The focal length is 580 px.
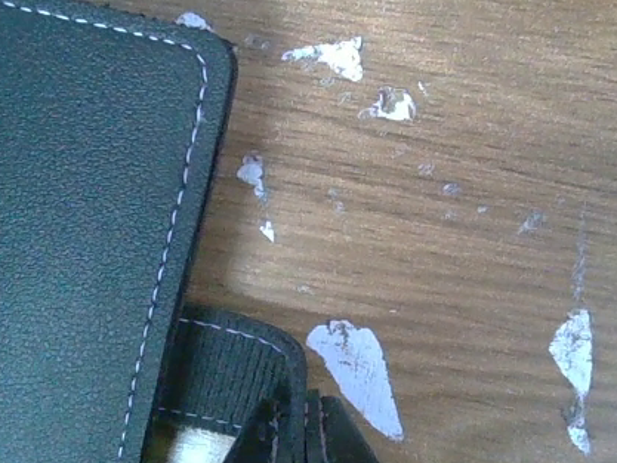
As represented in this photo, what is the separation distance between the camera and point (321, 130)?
95 millimetres

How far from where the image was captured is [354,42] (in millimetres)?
93

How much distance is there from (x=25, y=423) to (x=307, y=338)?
0.048 metres

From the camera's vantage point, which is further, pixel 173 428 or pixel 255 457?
pixel 173 428

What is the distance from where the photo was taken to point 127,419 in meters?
0.090

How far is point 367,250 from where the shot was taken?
0.095 meters

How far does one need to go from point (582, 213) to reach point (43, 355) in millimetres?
87

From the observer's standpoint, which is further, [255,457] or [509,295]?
[509,295]

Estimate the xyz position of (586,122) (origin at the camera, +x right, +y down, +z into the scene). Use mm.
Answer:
(43, -17, 89)

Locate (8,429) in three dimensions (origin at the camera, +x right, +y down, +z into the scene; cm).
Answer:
(-4.9, 3.2, 9.3)

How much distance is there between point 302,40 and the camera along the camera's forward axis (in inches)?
3.70

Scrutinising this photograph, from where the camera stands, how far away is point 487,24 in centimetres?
9.0

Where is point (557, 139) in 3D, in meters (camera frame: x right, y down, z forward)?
(0.038, -0.014, 0.090)

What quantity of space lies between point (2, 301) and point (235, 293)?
0.122 ft

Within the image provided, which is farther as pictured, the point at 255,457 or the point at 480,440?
the point at 480,440

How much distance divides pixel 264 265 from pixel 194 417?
0.092ft

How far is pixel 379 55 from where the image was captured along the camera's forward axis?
93 millimetres

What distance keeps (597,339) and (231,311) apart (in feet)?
0.193

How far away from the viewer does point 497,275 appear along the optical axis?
0.092m

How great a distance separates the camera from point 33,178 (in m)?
0.089

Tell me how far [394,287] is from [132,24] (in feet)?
0.189
